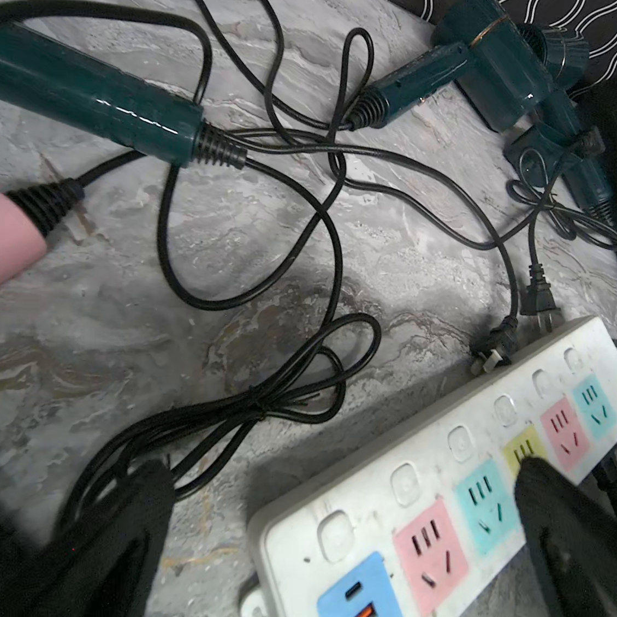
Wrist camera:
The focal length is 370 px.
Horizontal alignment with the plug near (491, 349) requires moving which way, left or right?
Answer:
right
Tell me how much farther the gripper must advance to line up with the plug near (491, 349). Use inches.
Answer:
approximately 5.6in
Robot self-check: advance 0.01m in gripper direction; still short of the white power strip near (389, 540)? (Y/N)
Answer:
Y
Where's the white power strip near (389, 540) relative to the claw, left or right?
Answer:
right
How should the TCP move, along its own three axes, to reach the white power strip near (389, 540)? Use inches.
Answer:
right 0.8in, down 3.6in, forward 1.4in
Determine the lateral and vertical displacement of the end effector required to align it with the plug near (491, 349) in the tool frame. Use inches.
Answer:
right 4.0in, down 2.8in
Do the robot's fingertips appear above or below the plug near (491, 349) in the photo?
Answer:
below
